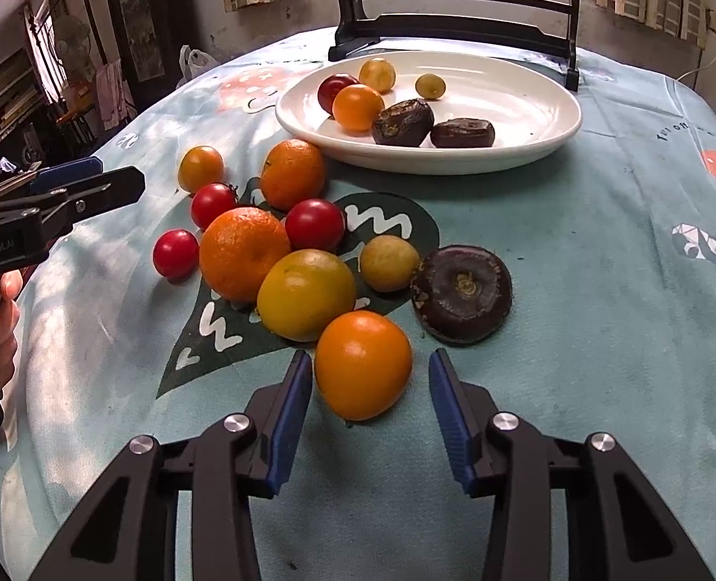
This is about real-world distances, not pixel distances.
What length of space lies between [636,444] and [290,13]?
150.3 cm

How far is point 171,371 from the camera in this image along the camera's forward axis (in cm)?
14.8

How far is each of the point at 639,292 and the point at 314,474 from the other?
0.18 meters

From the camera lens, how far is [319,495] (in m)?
0.11

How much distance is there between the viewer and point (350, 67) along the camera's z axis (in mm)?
309

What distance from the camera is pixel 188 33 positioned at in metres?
1.09

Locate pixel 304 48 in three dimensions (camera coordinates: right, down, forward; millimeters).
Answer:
(-103, -441, 498)

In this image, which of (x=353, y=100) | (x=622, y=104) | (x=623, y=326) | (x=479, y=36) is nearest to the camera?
(x=623, y=326)

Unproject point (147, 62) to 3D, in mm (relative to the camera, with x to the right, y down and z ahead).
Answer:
(-1094, -1133, 1166)

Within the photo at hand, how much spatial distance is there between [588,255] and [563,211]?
0.04 metres

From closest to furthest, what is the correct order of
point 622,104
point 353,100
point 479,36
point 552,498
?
1. point 552,498
2. point 353,100
3. point 622,104
4. point 479,36

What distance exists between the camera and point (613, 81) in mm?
307

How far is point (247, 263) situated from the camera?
14.6 cm

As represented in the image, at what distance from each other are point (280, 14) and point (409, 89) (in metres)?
1.19

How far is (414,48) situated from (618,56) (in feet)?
2.55

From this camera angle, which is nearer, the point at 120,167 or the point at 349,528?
the point at 349,528

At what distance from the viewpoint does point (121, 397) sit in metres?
0.14

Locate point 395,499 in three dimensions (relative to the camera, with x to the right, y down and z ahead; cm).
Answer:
(1.2, 7.6, 10.4)

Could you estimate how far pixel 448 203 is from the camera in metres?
0.19

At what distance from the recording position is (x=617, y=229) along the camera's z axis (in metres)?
0.16

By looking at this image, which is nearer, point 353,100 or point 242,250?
point 242,250

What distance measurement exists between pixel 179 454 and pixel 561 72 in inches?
21.78

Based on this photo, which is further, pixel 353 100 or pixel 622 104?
pixel 622 104
